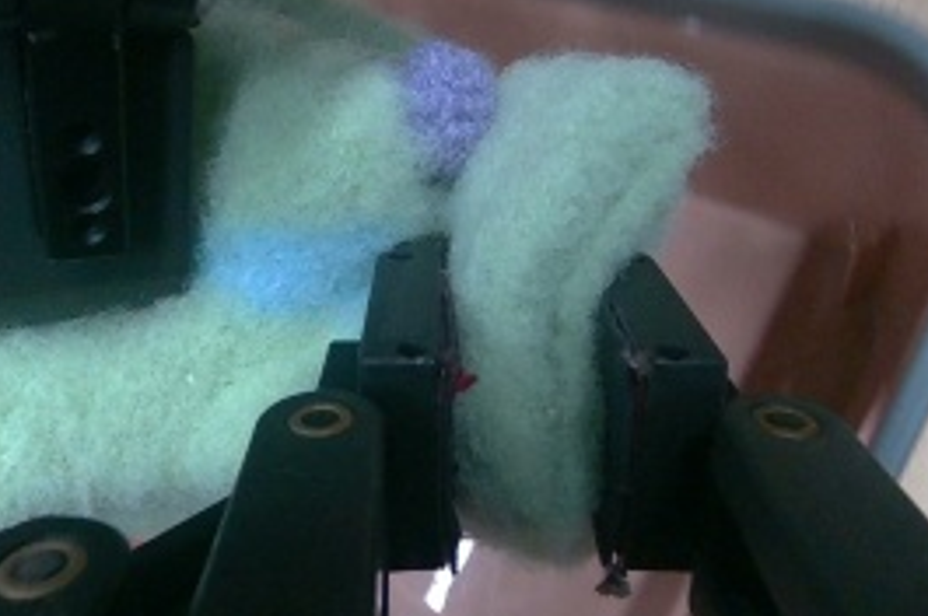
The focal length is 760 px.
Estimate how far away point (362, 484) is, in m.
0.06
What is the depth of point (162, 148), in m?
0.08
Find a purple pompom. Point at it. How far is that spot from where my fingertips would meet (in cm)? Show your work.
Where the fingertips would meet: at (502, 327), depth ≈ 11.4 cm
Purple pompom: at (449, 89), depth ≈ 9.0 cm
Forward = object depth - fingertip depth = 9.0 - 11.4 = -2.4 cm
Right of the fingertips ≈ -0.8 cm
Down from the fingertips ≈ -3.0 cm
Total distance = sqrt(forward^2 + right^2 + down^2) = sqrt((-2.4)^2 + (-0.8)^2 + (-3.0)^2) = 3.9 cm
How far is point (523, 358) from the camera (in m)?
0.09
